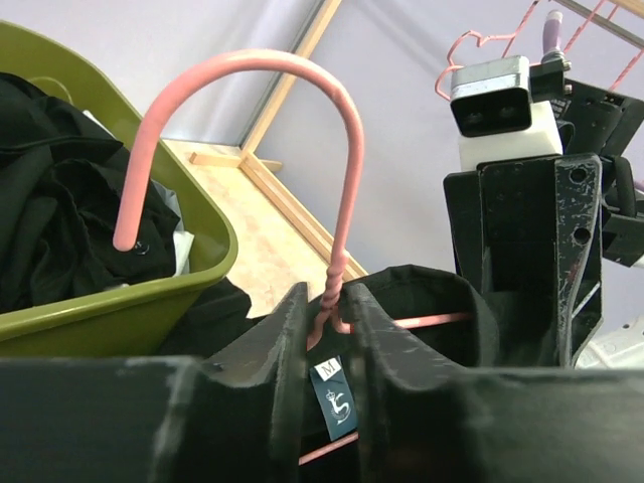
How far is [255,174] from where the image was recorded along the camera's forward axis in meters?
0.875

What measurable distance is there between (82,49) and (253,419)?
0.723m

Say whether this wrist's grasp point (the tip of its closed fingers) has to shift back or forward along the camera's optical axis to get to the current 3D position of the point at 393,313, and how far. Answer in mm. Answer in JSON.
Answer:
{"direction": "forward", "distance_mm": 33}

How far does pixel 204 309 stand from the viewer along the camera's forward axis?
486 mm

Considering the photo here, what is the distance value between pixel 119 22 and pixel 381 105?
50.6cm

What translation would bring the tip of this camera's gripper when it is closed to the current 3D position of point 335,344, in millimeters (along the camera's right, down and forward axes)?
(3, 28, 31)

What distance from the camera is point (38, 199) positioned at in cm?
24.2

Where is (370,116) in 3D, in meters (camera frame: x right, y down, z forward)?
(0.096, -0.277, 0.864)

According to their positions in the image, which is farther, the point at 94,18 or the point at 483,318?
the point at 94,18

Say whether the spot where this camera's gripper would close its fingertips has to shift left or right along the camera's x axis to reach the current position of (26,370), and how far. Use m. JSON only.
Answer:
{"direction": "left", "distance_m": 0.027}

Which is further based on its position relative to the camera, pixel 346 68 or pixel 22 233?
pixel 346 68

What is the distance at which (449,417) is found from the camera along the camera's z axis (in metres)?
0.032

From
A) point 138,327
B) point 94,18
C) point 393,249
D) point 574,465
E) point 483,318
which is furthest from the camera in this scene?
point 393,249

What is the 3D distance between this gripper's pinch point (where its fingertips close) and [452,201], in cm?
12.9

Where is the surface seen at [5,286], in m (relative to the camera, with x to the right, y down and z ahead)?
(-0.188, 0.026, 0.226)

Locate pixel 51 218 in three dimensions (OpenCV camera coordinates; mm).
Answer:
(-175, -15, 247)

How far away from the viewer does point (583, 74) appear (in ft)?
2.213

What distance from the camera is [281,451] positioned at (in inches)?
2.64

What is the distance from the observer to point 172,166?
40.1 centimetres

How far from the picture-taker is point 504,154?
0.243 metres

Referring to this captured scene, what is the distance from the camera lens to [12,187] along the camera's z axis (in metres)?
0.233

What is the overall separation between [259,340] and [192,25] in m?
0.765

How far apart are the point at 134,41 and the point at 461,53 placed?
1.944 feet

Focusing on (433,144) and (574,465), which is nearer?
(574,465)

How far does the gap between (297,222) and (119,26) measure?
451 millimetres

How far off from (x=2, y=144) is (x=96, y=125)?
0.351 feet

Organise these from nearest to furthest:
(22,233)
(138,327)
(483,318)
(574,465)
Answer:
1. (574,465)
2. (483,318)
3. (22,233)
4. (138,327)
